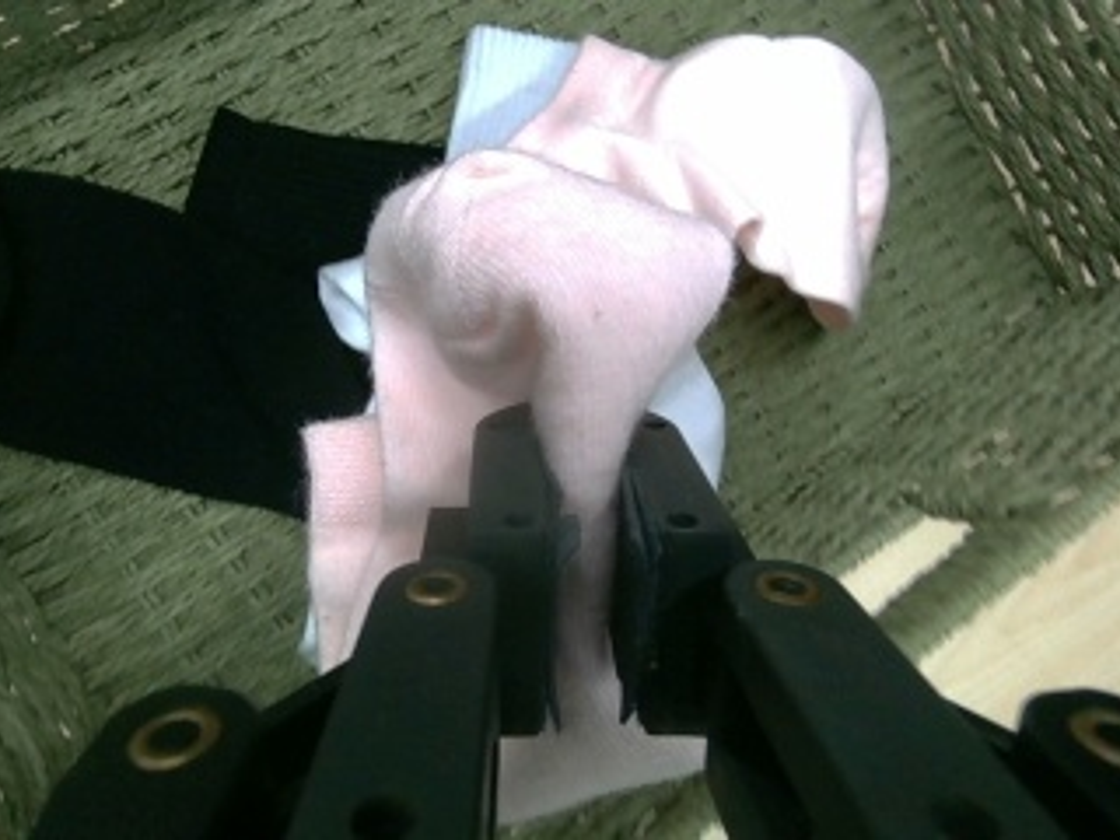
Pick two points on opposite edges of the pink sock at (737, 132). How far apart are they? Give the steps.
Physical span ~ 11.8 cm
Edge pixels: (583, 45), (881, 214)
Span in the image = sqrt((881 - 583)**2 + (214 - 45)**2) = 343 px
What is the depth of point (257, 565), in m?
0.238
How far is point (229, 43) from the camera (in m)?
0.241
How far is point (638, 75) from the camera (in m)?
0.239
